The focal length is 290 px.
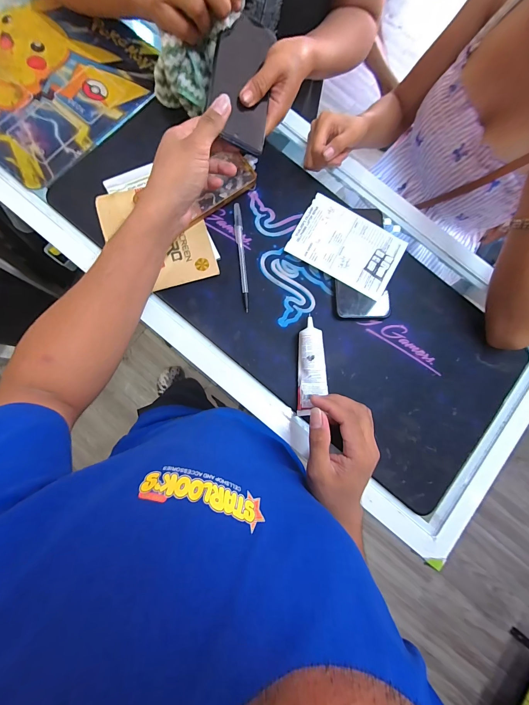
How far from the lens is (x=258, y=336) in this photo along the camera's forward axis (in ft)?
1.329

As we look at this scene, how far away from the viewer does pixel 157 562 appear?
16.0 cm

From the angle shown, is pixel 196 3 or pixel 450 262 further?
pixel 450 262

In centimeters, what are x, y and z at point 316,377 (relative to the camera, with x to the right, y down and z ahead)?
(6.8, 3.3, 38.2)

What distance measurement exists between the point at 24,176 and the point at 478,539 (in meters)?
2.012

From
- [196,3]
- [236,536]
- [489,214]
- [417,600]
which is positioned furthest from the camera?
[417,600]

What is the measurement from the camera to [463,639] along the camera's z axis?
49.66 inches

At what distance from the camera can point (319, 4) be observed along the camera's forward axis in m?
0.423

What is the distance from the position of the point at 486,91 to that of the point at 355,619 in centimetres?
63.4

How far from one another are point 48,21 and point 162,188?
427mm

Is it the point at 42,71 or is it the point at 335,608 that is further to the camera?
the point at 42,71

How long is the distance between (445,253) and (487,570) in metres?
1.644

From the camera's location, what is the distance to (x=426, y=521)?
0.384m

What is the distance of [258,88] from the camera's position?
348 millimetres

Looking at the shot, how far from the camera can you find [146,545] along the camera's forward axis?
16.5 centimetres

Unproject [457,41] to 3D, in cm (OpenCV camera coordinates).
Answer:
(28.2, -45.4, 42.3)

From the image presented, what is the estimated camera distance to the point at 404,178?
1.771 feet

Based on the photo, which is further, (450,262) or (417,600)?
(417,600)

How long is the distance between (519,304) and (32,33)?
0.793 meters

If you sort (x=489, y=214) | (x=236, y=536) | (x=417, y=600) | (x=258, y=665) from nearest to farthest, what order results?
1. (x=258, y=665)
2. (x=236, y=536)
3. (x=489, y=214)
4. (x=417, y=600)

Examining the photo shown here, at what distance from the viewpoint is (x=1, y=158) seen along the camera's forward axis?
0.413 metres

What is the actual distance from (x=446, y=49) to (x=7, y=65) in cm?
65.9

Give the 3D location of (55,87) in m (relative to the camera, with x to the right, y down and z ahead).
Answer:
(-0.313, -0.395, 0.433)
